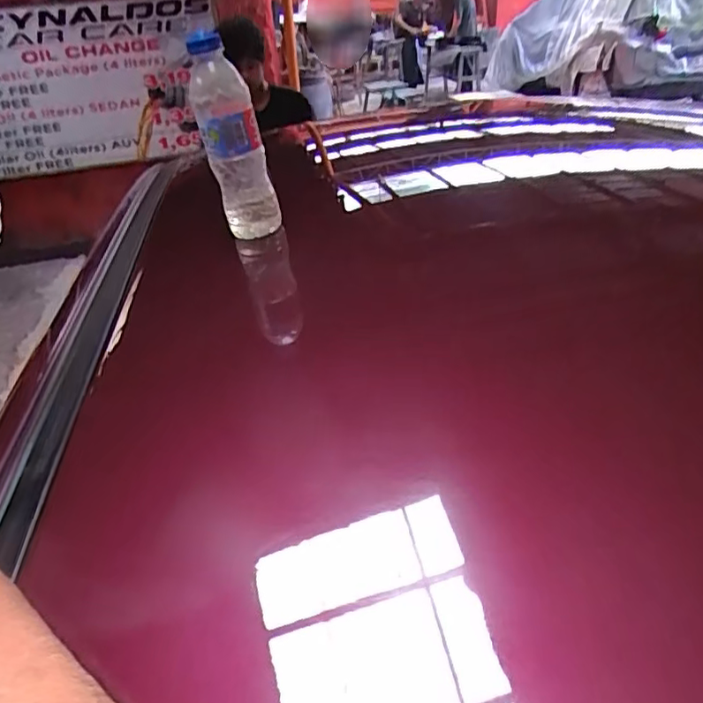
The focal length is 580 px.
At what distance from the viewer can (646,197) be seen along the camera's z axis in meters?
1.132

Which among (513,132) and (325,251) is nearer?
(513,132)

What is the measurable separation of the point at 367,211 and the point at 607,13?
143.5 cm

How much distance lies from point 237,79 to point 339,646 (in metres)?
0.920

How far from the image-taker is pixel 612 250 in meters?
1.246

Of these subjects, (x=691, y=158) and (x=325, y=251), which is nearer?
(x=691, y=158)

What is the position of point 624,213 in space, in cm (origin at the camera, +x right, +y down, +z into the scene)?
(54.8, -27.7, 116.8)

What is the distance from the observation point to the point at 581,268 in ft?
4.172

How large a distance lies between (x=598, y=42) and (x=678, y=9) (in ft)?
1.183

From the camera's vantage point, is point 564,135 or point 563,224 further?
point 563,224

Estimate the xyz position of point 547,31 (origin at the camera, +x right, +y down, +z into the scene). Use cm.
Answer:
(67.3, -110.1, 200.4)

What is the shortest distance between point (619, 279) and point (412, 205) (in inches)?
19.59

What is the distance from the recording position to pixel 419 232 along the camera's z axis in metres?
1.235

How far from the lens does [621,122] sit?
40.75 inches

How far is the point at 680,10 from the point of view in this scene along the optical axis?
7.167 feet

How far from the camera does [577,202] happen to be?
1.174 metres

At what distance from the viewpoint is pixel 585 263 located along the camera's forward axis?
4.155ft

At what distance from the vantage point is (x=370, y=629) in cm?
103.4

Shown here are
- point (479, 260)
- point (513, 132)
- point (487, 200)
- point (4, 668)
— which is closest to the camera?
point (4, 668)

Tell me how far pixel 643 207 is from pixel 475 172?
1.136 feet

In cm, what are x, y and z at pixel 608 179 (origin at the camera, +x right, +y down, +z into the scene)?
(48.1, -32.2, 109.3)

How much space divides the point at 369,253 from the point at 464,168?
0.933 feet

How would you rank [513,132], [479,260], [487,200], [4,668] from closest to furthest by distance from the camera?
[4,668] < [513,132] < [487,200] < [479,260]
